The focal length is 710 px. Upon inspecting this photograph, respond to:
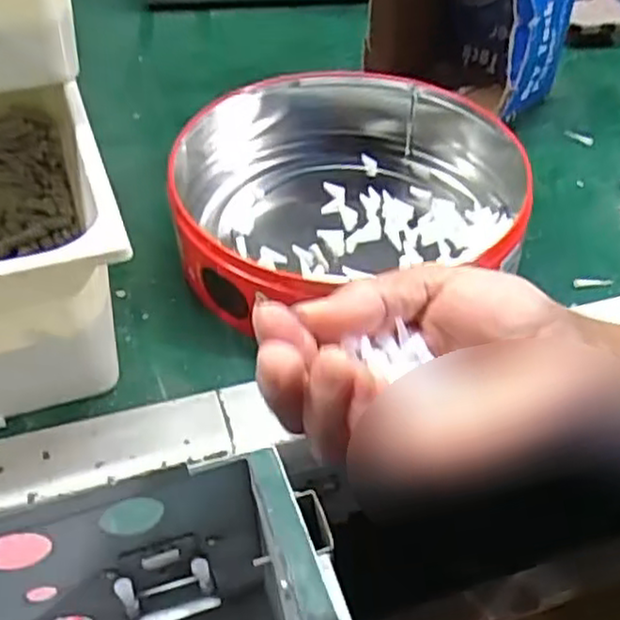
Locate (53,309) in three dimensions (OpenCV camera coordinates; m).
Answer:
(-0.126, 0.001, 0.363)

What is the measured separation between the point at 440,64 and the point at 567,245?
263 mm

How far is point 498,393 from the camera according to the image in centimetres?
23.0

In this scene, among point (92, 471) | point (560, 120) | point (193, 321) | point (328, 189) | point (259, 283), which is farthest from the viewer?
point (560, 120)

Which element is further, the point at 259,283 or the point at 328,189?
the point at 328,189

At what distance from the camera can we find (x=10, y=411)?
0.409 metres

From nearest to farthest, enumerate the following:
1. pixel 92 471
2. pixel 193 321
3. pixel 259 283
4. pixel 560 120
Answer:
pixel 92 471
pixel 259 283
pixel 193 321
pixel 560 120

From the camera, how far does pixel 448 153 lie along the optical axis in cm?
60.5

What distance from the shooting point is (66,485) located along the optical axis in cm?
37.1

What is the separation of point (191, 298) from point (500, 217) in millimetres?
236

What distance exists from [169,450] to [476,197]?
31.0 centimetres

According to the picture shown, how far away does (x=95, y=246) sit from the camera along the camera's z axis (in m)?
0.336

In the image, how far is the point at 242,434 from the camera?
391 mm

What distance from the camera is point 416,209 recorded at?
1.799 feet

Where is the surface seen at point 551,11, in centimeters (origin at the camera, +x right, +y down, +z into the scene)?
(19.5, -23.7, 58.6)

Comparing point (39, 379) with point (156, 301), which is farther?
point (156, 301)

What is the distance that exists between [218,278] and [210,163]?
0.163 m

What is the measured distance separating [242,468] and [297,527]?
0.111 m

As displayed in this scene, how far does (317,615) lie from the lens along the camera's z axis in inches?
12.26

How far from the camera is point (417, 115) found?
608mm

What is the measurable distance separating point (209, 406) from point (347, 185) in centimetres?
23.7

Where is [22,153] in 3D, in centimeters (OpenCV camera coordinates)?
(-21.9, -11.7, 58.4)

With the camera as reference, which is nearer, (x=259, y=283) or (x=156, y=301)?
(x=259, y=283)
